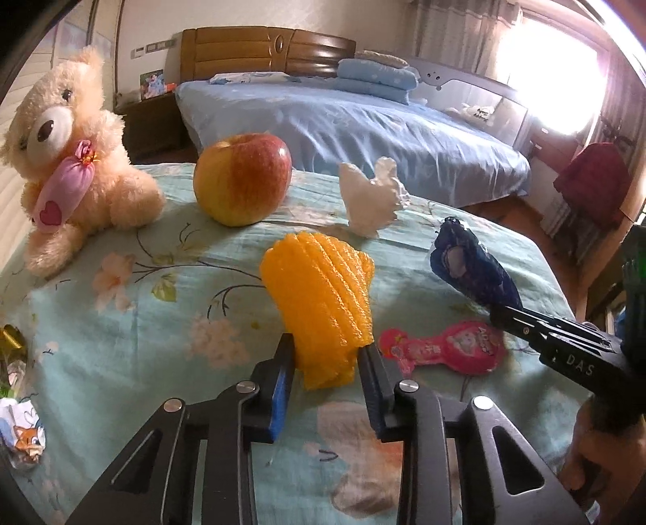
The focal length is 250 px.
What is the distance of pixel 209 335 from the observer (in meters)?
0.14

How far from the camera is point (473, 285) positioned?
6.49 inches

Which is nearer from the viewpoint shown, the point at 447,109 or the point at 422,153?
the point at 422,153

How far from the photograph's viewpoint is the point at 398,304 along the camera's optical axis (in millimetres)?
185

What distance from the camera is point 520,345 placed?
0.555ft

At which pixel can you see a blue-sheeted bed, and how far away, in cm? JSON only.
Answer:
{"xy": [343, 129], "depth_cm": 37.3}

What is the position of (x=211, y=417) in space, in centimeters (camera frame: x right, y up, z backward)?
(-3.5, -4.2, -6.0)

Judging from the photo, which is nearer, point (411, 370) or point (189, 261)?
point (411, 370)

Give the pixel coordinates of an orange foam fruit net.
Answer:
(319, 299)

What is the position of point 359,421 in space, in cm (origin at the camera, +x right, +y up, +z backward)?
(1.8, -8.1, -12.2)

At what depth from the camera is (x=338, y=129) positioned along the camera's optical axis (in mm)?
369

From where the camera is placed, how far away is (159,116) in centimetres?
118.4

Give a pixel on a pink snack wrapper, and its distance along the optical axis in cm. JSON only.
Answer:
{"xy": [444, 347], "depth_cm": 15.2}

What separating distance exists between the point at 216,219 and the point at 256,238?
0.137 ft

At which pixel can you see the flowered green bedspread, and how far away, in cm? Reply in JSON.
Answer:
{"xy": [133, 323], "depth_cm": 13.5}

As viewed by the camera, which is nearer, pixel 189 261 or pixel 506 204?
pixel 189 261

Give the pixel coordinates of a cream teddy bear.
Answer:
[77,162]

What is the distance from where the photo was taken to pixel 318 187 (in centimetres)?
27.8

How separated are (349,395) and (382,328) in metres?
0.05

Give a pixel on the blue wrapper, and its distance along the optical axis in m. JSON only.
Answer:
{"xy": [472, 267], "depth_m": 0.160}

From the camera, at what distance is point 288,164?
0.20 meters

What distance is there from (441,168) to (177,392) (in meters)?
0.64

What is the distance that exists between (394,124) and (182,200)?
0.45m
